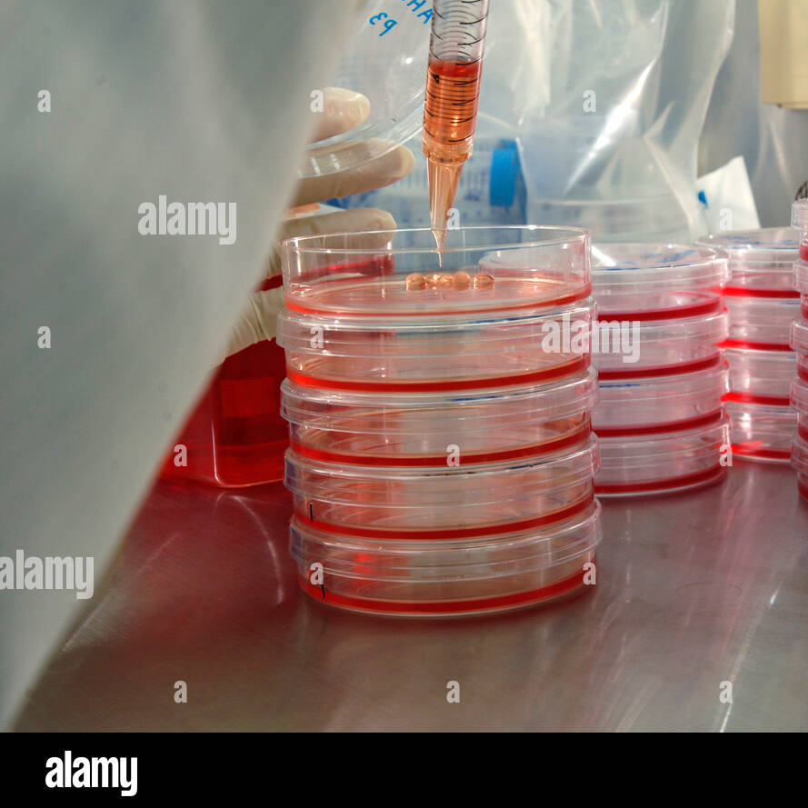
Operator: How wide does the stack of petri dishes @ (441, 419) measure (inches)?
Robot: 3.5
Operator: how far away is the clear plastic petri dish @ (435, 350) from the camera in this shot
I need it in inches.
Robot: 20.3
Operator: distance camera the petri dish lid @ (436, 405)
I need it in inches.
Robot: 20.3
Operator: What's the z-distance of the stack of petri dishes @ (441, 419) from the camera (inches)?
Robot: 20.4
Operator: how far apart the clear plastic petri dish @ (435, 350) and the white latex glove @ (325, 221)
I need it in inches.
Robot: 6.8
